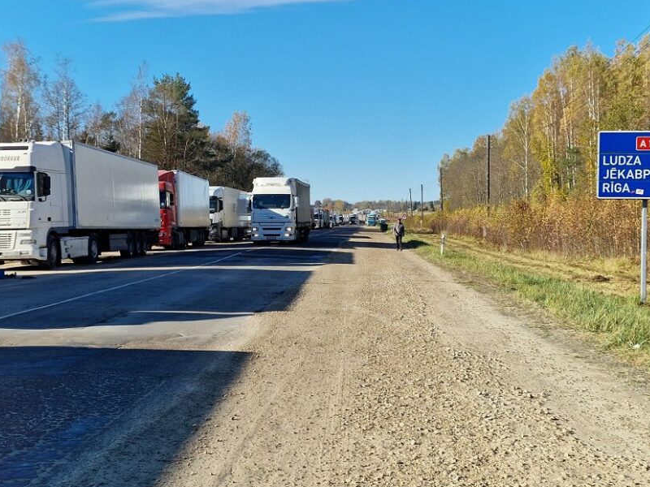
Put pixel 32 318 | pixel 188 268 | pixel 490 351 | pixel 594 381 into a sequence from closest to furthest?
pixel 594 381
pixel 490 351
pixel 32 318
pixel 188 268

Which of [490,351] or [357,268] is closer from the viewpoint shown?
[490,351]

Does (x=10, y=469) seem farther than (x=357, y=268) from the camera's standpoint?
No

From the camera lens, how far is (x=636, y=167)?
43.7 ft

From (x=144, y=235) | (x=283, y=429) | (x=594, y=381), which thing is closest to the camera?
(x=283, y=429)

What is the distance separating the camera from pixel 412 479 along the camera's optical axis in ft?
13.7

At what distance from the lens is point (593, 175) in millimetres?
43535

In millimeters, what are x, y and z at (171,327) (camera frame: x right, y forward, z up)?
(-2379, 10064, -1306)

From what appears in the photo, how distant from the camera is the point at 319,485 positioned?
4.10m

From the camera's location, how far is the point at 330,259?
2772 cm

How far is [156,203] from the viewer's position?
33.6m

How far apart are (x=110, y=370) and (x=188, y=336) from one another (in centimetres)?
227

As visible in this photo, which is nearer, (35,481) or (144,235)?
(35,481)

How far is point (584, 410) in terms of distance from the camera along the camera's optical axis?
5867mm

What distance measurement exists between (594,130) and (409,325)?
4606 cm

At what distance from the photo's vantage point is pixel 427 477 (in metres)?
4.22

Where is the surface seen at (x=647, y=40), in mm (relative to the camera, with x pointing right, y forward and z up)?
(25896, 52783, 16330)

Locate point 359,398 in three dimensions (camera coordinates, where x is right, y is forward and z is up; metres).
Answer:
(0.32, 6.16, -1.47)

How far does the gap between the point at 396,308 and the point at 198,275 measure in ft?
25.9

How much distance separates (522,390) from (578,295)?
7.89 metres

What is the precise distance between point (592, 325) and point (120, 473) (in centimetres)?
827

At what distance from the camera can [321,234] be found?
2855 inches

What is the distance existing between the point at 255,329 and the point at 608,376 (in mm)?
5075
